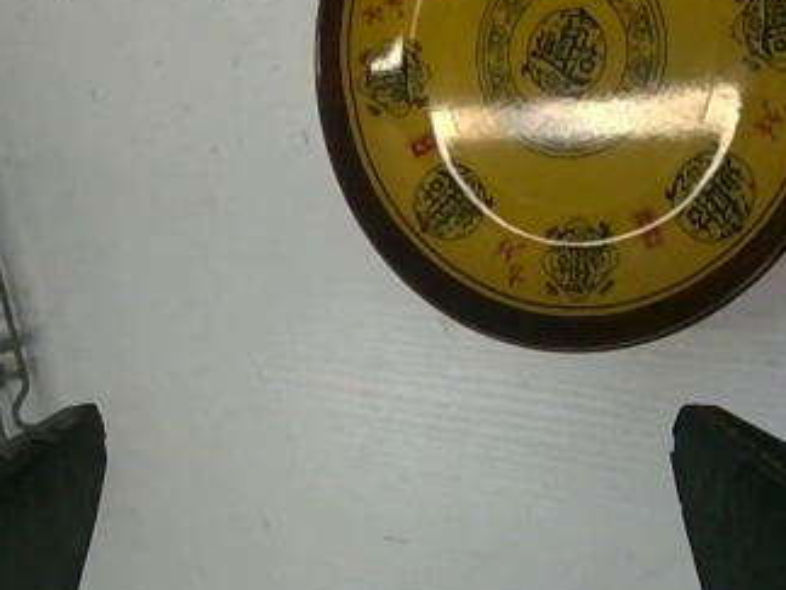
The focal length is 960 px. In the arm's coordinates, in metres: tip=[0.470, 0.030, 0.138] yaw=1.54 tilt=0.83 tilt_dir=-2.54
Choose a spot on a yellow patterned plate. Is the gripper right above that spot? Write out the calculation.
Yellow patterned plate: at (595, 1)
Spot straight below the gripper: (633, 291)
Offset right in the image ≈ -0.014 m
Offset up in the image ≈ 0.073 m
Image right, in the arm's axes = (cos(yaw), sin(yaw)) = (cos(1.54), sin(1.54)) = (0.031, 1.000)
Image up, in the arm's axes = (-sin(yaw), cos(yaw)) = (-1.000, 0.031)
Move = offset right × image right + offset up × image up = -0.014 × (0.031, 1.000) + 0.073 × (-1.000, 0.031) = (-0.073, -0.012) m
Target = tip + move = (0.470, 0.030) + (-0.073, -0.012) = (0.397, 0.018) m
Distance to move = √((-0.073)² + (-0.012)²) = 0.074 m
Lined up (within 0.02 m)? 0.074 ≥ 0.02, so no
